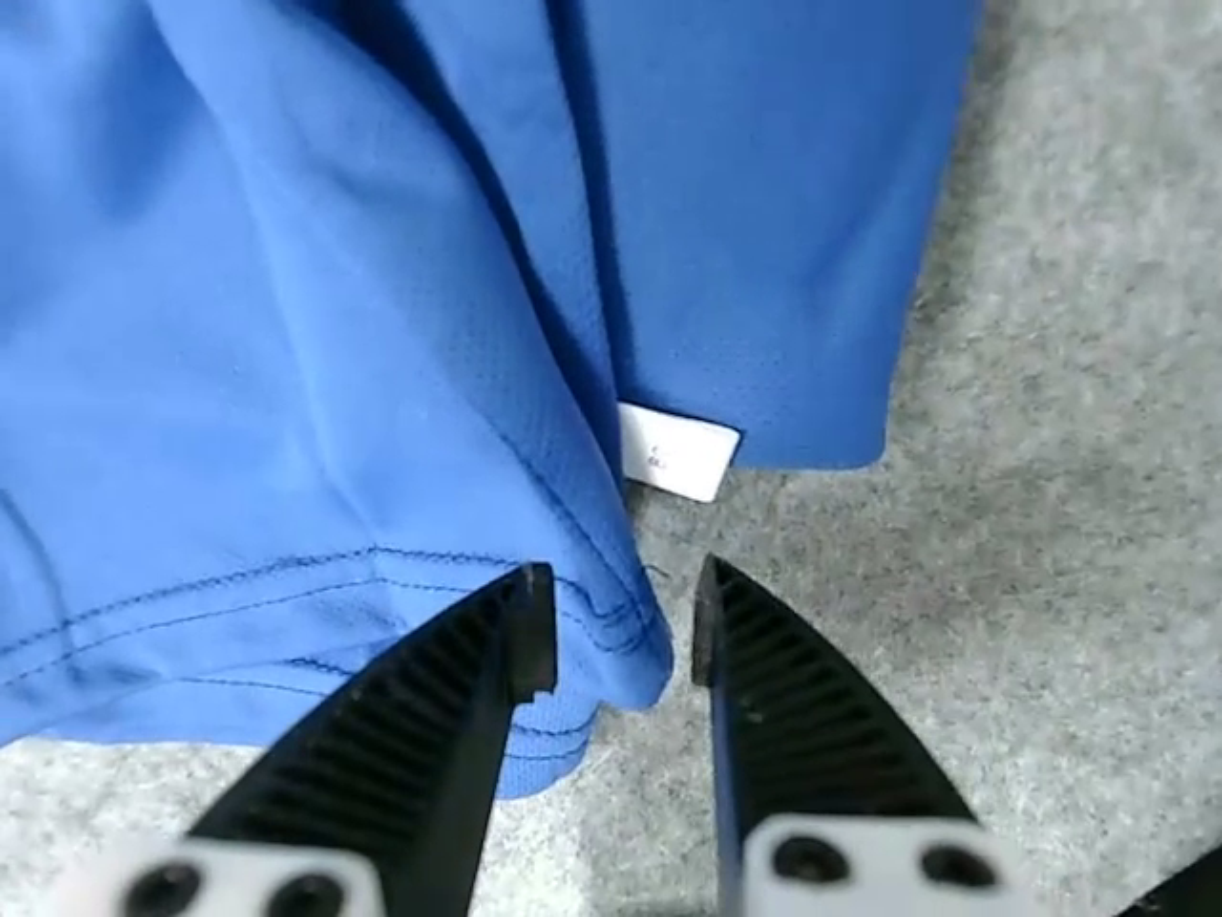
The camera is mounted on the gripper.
Prompt: will need to grip the white tag, how wide is it
I need it in millimetres.
Response: 17 millimetres

